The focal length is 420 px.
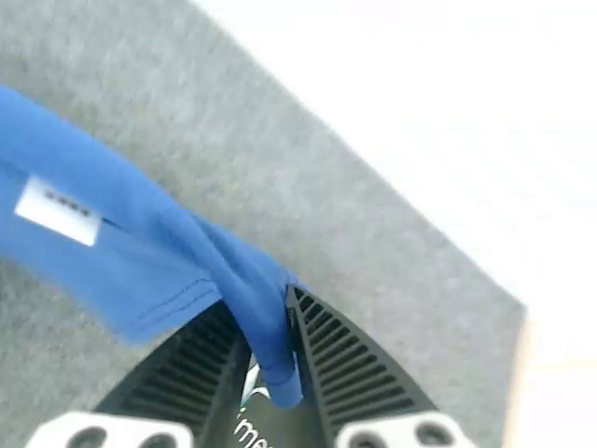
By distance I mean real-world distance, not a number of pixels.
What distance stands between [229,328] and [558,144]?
0.434m

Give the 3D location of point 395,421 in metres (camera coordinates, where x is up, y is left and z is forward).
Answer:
(-0.035, -0.015, 0.075)

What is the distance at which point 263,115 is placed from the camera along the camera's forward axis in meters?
0.455

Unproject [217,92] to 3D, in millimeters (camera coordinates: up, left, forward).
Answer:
(135, 92, 431)

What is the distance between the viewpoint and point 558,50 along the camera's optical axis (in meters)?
0.364

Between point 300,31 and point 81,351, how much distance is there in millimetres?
354

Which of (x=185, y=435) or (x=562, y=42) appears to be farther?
(x=562, y=42)

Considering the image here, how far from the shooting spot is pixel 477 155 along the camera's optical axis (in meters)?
0.473

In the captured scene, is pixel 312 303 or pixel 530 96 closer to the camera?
pixel 312 303

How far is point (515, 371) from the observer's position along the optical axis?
22.68 inches

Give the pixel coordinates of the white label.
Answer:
(56,210)

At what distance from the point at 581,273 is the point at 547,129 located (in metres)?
0.238

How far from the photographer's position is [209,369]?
95mm

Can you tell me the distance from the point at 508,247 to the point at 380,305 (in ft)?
0.694

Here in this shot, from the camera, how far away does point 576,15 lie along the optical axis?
0.339 metres

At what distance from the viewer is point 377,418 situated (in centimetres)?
8.0

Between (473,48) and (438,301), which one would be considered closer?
(473,48)

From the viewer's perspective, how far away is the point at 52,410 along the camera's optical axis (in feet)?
0.965
